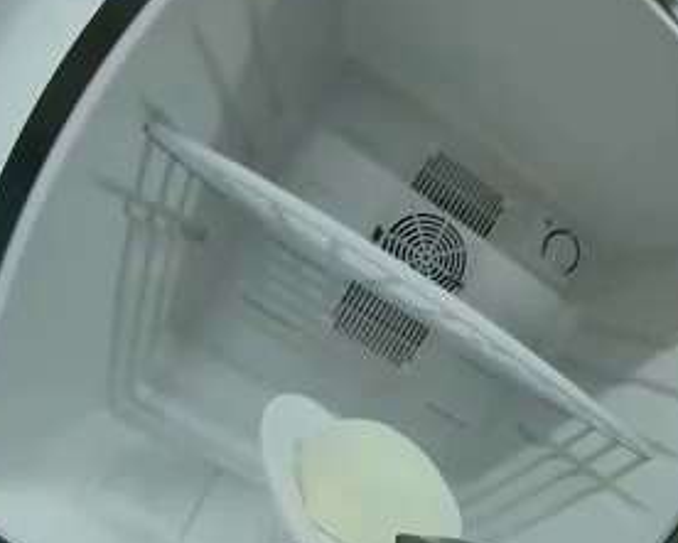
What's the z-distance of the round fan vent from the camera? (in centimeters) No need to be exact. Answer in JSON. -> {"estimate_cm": 33}
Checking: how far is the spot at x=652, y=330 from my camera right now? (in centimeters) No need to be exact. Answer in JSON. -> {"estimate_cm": 23}
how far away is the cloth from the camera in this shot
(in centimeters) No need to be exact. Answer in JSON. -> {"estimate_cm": null}
